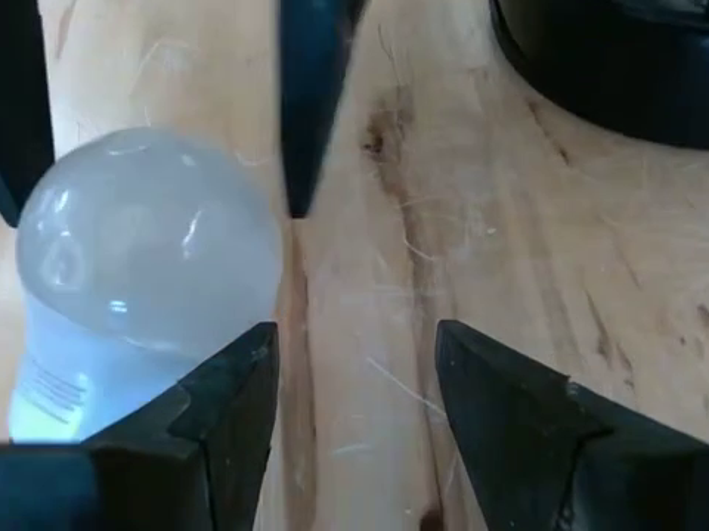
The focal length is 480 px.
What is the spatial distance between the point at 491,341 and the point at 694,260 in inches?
2.17

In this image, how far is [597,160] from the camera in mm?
129

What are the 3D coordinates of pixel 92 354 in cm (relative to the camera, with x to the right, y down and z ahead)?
(-5.3, 1.8, 9.3)

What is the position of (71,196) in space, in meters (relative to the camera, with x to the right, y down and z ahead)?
(-0.054, -0.013, 0.087)

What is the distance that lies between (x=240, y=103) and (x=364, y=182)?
0.200ft

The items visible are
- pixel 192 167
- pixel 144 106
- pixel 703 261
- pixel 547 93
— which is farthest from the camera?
pixel 144 106

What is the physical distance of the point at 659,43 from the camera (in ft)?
0.379

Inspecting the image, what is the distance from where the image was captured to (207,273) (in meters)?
0.095

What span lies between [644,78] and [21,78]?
14.2cm

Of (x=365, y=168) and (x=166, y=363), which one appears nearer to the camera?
(x=166, y=363)

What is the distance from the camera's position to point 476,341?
0.095m

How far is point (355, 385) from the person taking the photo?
114 mm

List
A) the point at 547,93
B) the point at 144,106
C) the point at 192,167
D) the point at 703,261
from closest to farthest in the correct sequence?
the point at 192,167
the point at 703,261
the point at 547,93
the point at 144,106

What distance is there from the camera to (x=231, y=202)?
0.094m

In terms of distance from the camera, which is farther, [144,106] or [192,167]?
[144,106]

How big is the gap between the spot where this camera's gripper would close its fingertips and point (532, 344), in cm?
3.8

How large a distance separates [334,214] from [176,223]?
0.183 ft

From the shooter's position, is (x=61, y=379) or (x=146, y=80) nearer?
(x=61, y=379)

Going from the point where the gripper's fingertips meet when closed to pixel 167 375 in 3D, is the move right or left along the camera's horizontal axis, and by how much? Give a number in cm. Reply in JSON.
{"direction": "left", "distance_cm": 4.1}

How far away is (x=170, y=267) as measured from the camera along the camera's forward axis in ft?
0.299

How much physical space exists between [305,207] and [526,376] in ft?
0.162

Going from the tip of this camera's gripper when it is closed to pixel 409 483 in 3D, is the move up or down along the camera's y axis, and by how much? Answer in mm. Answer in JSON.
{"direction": "down", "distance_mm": 27}

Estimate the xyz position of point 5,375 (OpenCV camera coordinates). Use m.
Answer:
(-0.106, 0.033, 0.137)

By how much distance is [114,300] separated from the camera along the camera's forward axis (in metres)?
0.090

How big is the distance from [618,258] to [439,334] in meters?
0.045

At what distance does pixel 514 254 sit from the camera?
12.1 centimetres

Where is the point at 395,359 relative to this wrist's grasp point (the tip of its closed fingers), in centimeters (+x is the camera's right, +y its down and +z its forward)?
(0.7, 0.3, 0.6)
